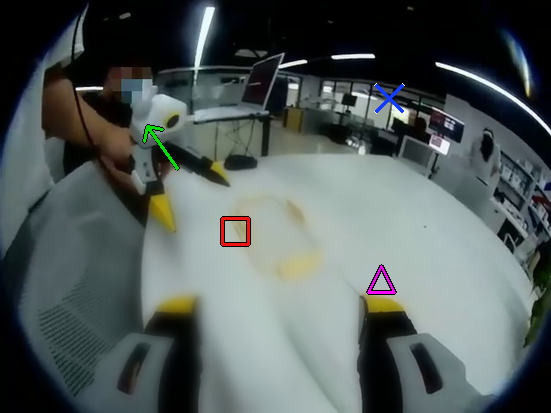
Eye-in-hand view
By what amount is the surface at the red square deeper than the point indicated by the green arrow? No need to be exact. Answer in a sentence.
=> I'd say 0.12 metres.
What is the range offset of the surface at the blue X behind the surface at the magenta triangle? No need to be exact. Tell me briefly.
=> About 3.47 metres further away.
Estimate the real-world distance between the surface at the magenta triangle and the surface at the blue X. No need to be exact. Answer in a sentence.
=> They're about 5.64 metres apart.
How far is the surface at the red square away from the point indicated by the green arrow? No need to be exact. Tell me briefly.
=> About 0.21 metres.
